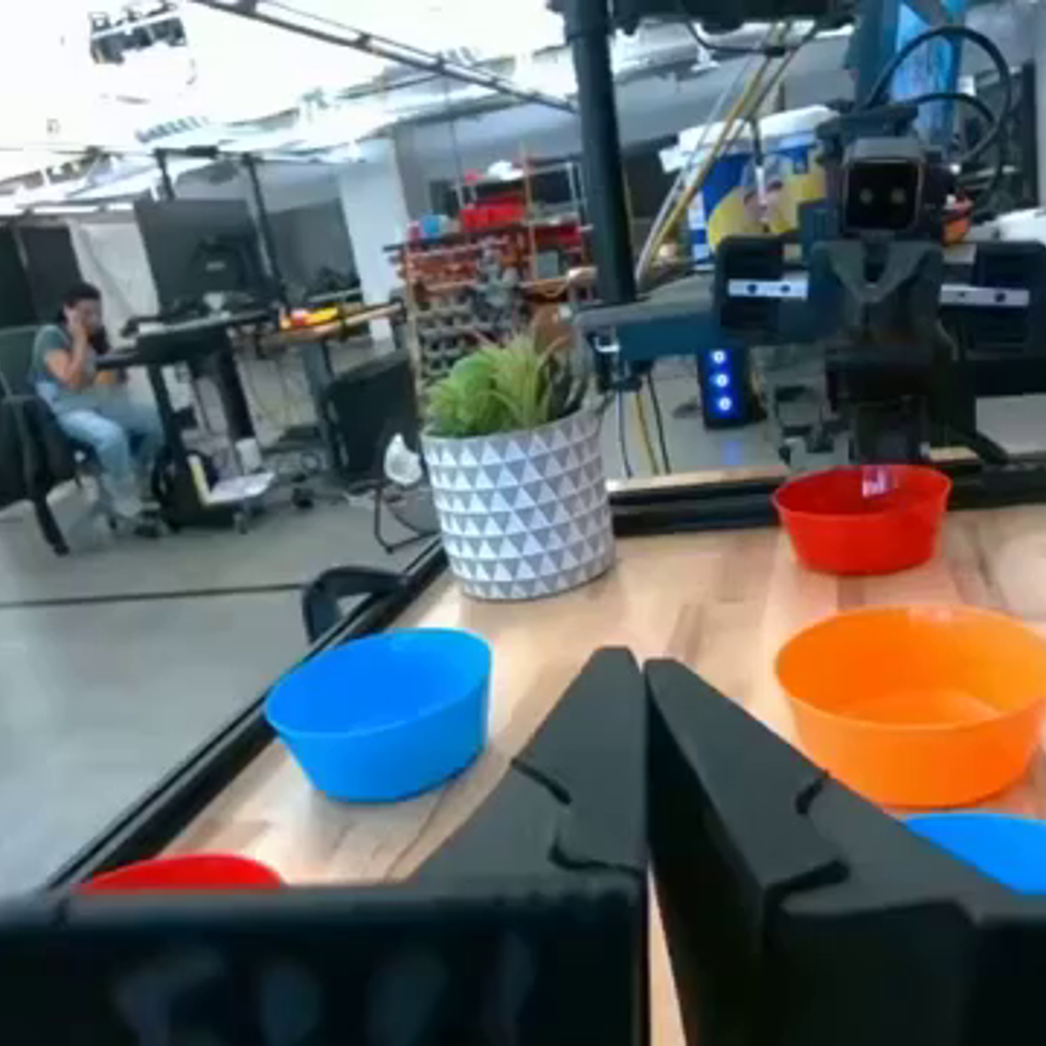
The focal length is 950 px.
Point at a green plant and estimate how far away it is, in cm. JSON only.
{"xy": [509, 390], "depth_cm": 62.4}
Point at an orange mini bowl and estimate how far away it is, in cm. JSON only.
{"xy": [916, 681], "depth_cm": 40.0}
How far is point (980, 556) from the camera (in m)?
0.497
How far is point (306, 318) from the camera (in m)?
4.415
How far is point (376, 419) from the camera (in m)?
4.309
